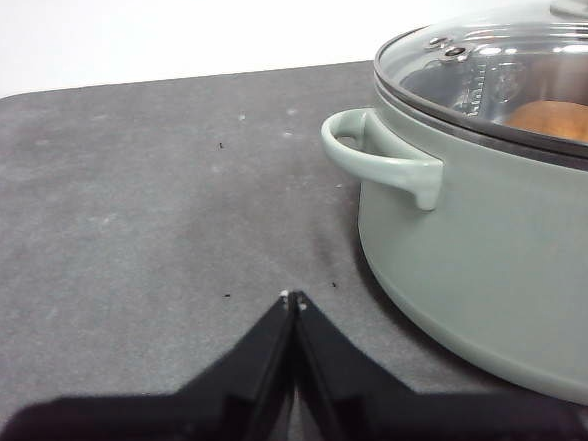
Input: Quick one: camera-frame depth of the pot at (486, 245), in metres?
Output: 0.195
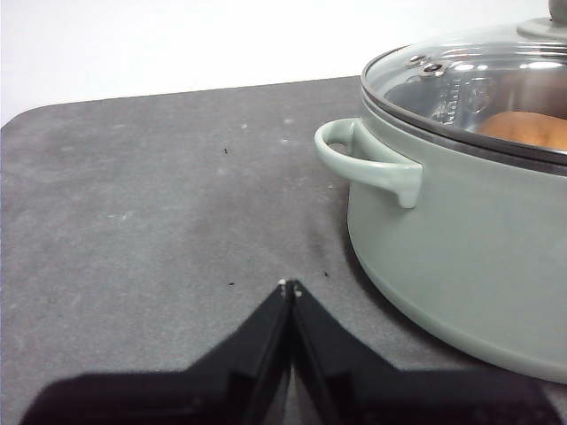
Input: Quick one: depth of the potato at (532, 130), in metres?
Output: 0.273
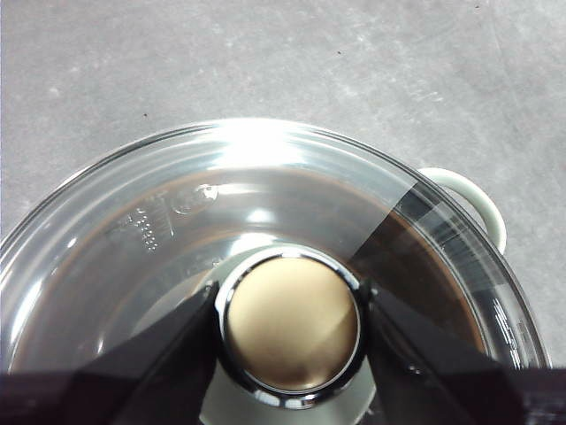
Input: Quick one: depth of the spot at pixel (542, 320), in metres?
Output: 0.334
